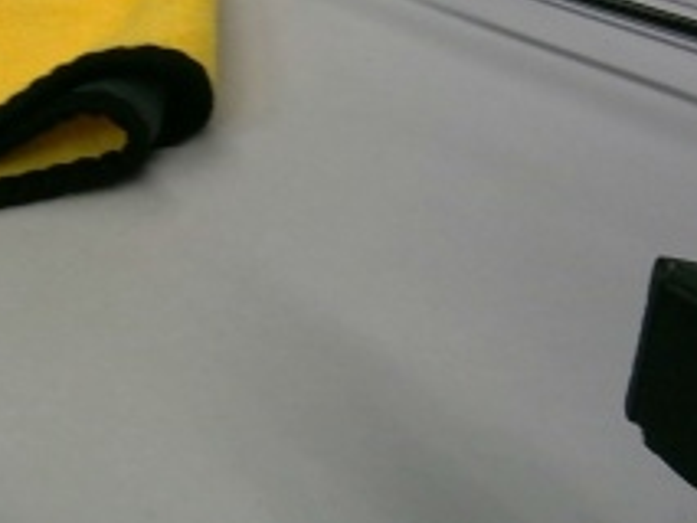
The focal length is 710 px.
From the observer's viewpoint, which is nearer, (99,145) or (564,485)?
(564,485)

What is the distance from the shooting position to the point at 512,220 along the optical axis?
197 mm

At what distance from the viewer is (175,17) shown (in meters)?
0.216

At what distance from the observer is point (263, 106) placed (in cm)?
23.1

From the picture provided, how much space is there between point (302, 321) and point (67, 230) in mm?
81

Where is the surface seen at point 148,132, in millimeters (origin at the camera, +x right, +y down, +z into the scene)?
(-60, -39, 207)

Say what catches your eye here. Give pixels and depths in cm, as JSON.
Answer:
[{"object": "cloth", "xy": [34, 1], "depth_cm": 24.4}]

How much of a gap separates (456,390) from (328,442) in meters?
0.031

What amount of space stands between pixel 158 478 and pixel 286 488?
3.0 cm

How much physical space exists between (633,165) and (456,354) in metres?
0.075

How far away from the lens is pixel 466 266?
0.620 feet

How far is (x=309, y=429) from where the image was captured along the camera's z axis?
0.546ft

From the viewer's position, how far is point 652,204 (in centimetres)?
19.6

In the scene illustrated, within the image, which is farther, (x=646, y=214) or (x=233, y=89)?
(x=233, y=89)

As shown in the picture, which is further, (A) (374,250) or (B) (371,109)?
(B) (371,109)

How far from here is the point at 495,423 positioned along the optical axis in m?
0.165

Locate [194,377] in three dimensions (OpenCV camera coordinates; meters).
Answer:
(-0.039, 0.029, 0.176)

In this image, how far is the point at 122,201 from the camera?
21.2 centimetres
